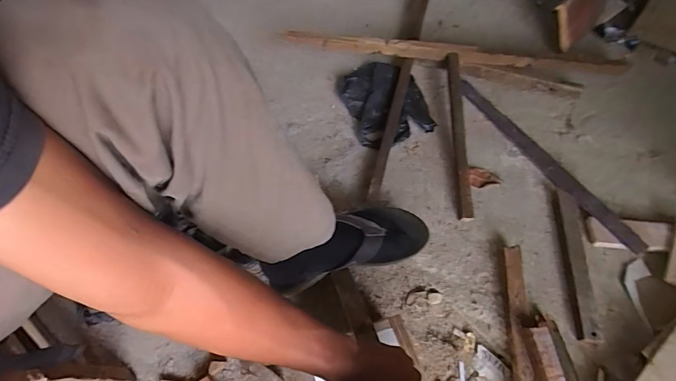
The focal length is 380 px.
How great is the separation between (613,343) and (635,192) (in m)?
0.315

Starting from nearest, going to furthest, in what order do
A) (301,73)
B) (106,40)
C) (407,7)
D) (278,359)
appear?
(106,40), (278,359), (301,73), (407,7)

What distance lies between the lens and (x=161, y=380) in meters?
0.586

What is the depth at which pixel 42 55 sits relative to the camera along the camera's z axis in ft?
0.617

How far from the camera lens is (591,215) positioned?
688 mm

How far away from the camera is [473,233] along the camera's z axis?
2.228 ft

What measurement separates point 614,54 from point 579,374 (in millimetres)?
747

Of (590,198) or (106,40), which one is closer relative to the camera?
(106,40)

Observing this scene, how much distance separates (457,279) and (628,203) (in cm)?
38.4

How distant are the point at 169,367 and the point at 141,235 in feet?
1.501

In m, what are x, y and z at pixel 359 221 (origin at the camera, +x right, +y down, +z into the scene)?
(0.034, 0.050, 0.603)

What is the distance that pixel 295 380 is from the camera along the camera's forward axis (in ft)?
1.925

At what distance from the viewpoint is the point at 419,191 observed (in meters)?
0.720

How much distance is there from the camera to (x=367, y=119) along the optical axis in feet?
2.571

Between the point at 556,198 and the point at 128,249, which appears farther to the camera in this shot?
the point at 556,198

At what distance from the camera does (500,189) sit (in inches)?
28.49

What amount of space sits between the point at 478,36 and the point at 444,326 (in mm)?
695

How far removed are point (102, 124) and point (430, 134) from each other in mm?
660

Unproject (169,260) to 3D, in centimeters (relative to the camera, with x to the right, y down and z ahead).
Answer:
(-11.3, 4.7, 25.6)

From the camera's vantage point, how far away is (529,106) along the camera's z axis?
0.836 meters

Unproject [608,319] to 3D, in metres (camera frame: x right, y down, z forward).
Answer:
(0.430, 0.205, 0.605)

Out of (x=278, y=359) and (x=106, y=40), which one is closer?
(x=106, y=40)

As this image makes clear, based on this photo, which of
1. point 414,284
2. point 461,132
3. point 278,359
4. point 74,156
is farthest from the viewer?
point 461,132
